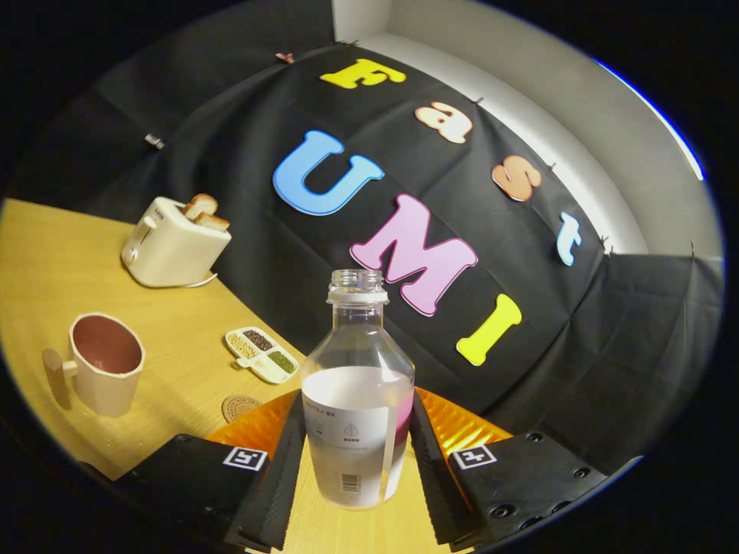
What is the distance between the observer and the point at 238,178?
2.374ft

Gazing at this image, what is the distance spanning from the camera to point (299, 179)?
746 mm

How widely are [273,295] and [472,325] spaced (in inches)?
26.24

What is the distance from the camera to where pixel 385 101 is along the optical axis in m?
0.78

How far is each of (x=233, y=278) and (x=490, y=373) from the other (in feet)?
3.26

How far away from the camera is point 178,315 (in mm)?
398

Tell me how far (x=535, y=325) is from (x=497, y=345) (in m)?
0.20

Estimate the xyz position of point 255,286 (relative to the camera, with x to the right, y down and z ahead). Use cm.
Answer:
(-35.8, 3.2, 73.4)

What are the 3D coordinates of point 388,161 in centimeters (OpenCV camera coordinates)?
(6.6, -45.0, 77.6)

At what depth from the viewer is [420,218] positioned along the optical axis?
0.79m

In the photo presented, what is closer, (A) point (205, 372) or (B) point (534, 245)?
(A) point (205, 372)

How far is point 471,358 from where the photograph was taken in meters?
0.81

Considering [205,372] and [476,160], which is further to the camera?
[476,160]

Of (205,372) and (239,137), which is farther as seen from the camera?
(239,137)

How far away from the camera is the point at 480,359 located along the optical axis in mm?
810

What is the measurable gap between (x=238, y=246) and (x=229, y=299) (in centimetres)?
21.1

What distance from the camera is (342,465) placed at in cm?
9.3

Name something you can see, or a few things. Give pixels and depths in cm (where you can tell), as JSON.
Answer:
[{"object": "coaster", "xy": [240, 406], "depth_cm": 28.5}, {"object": "table", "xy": [55, 261]}, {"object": "small white dish", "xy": [262, 354], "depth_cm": 46.5}, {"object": "cream toaster", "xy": [173, 245], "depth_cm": 37.6}, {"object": "bottle", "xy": [357, 400], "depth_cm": 9.8}, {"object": "cup", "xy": [104, 373]}]
